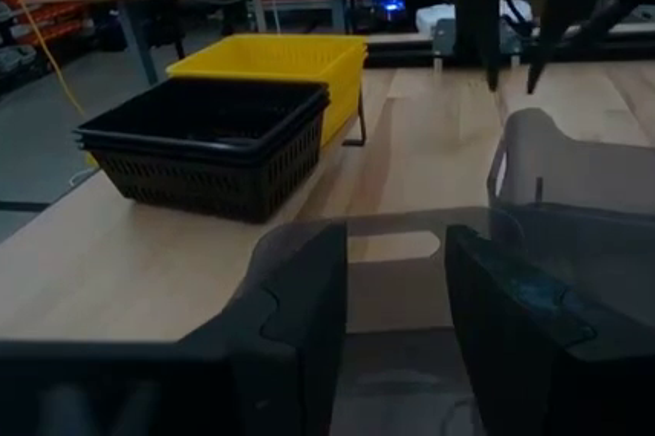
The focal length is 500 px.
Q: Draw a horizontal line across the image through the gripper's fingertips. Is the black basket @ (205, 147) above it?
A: Yes
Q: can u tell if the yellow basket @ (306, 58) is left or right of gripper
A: Left
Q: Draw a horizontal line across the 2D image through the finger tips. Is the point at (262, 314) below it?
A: Yes
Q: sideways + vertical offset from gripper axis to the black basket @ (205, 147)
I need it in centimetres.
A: Left 10.8cm; down 4.0cm
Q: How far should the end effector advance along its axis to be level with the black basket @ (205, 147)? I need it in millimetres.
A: Approx. 198mm
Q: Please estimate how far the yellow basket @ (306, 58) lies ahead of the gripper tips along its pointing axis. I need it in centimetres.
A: Approx. 40.9cm
